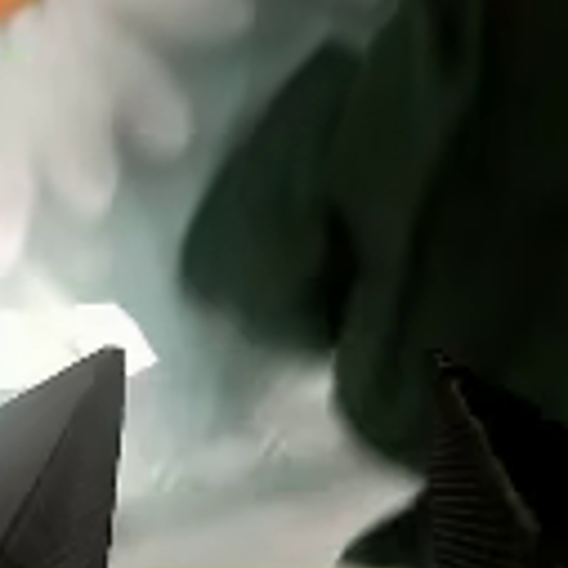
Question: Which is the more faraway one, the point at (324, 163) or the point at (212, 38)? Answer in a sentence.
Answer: Between the point at (324, 163) and the point at (212, 38), the more distant from the lens is the point at (324, 163).

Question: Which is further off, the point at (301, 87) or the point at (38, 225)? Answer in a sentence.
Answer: Of the pair the point at (301, 87) and the point at (38, 225), the one farther out is the point at (301, 87).

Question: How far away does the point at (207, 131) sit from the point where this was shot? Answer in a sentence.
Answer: Looking through the camera, the point at (207, 131) is about 8.4 inches away.

